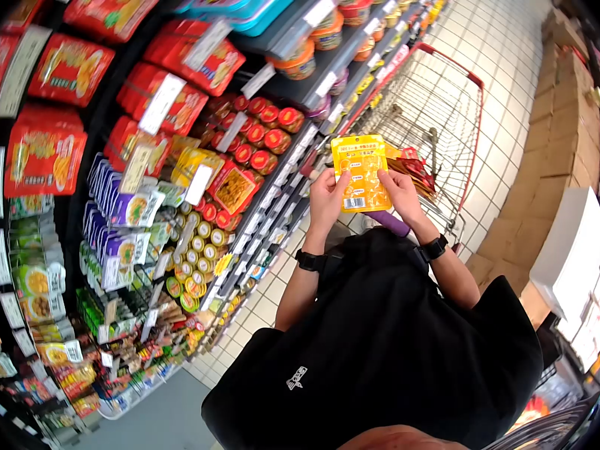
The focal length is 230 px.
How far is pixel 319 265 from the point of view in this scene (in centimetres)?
47.9

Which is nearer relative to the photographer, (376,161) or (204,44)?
(204,44)

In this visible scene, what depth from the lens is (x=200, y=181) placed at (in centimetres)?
51.8

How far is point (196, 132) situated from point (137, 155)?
0.498m

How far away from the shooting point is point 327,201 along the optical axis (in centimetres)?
46.1

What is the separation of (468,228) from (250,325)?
1973 millimetres

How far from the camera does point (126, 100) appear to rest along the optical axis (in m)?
0.358

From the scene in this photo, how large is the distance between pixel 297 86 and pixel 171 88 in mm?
509

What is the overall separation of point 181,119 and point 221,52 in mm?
183

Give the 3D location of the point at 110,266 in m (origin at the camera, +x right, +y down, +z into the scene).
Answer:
(-0.421, 0.093, 0.382)

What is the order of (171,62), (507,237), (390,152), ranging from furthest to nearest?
(507,237), (390,152), (171,62)

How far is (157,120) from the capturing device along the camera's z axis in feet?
0.980

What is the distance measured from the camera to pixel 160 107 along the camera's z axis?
0.293 m

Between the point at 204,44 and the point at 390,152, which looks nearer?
the point at 204,44

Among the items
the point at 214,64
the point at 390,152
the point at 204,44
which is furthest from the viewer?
the point at 390,152

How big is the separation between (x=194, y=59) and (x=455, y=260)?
612mm

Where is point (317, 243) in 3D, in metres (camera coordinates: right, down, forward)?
(0.036, 0.037, 0.474)

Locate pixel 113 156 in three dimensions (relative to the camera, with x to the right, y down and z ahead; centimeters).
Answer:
(-40.9, -15.0, 37.0)

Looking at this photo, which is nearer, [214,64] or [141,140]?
[214,64]

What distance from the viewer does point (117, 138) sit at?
365mm

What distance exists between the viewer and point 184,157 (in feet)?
1.853

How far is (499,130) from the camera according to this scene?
1.265 meters

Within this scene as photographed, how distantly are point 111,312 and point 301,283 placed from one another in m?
0.502
